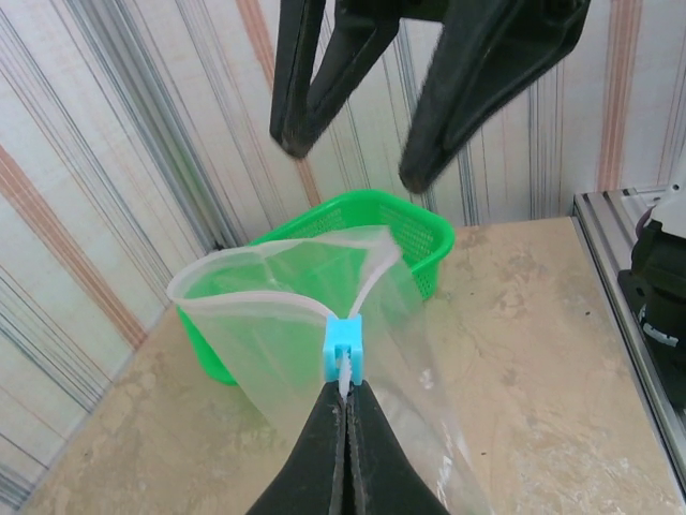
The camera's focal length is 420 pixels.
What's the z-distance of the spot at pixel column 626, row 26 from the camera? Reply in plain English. The spot at pixel column 626, row 26 is at a depth of 56.3 centimetres.
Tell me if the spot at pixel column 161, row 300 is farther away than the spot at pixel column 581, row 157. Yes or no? Yes.
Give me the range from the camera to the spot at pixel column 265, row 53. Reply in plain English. From the look of it, the spot at pixel column 265, row 53 is 69.4 centimetres from the camera.
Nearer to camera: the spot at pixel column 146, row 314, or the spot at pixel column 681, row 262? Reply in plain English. Comparing the spot at pixel column 146, row 314 with the spot at pixel column 681, row 262, the nearer to the camera is the spot at pixel column 681, row 262.
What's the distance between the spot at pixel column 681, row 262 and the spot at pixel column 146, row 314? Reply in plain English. The Euclidean distance from the spot at pixel column 681, row 262 to the spot at pixel column 146, row 314 measures 77.7 centimetres.
